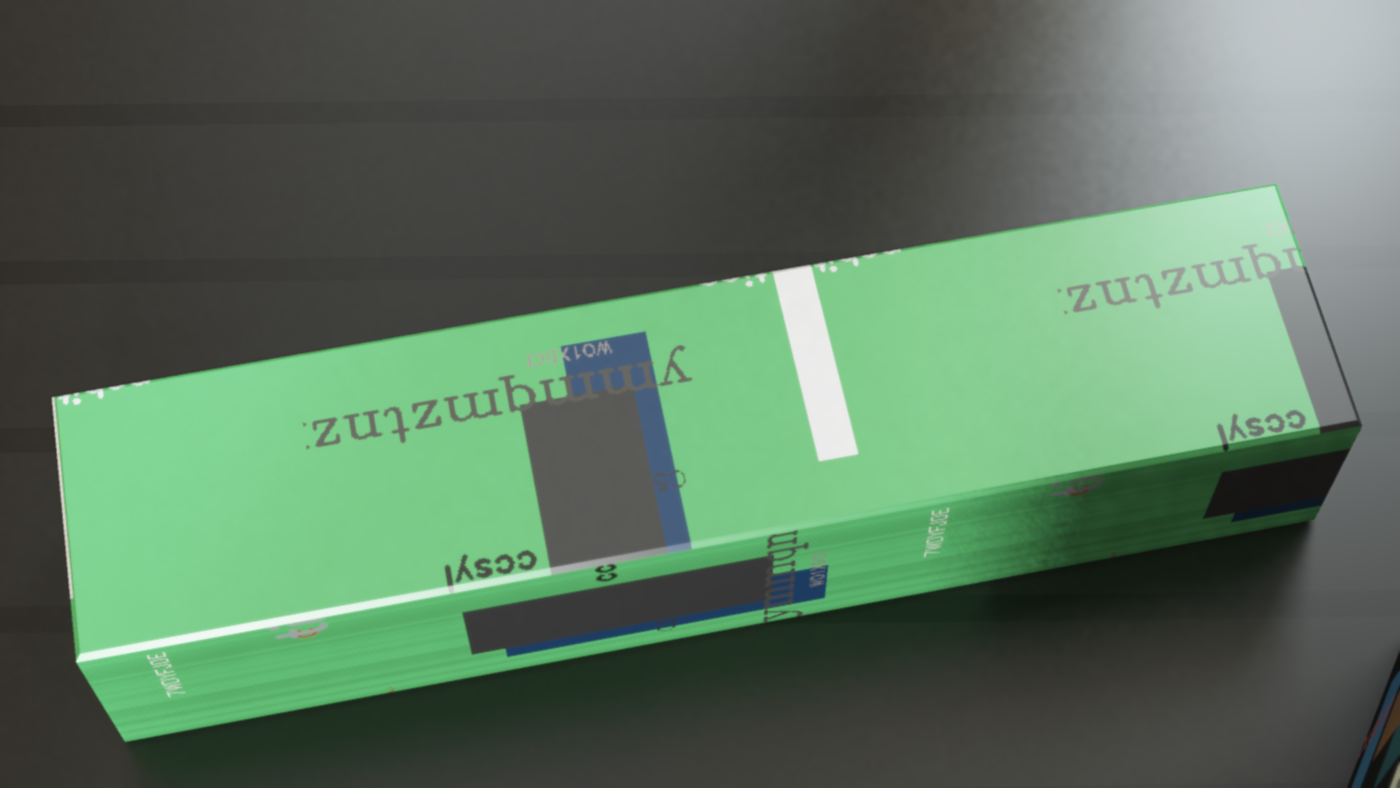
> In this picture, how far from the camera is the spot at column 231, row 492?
385 mm
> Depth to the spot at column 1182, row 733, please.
405 mm
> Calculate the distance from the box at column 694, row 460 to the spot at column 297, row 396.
62 mm
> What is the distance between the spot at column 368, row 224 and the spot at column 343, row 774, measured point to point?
101 mm
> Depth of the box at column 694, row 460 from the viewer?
387 mm
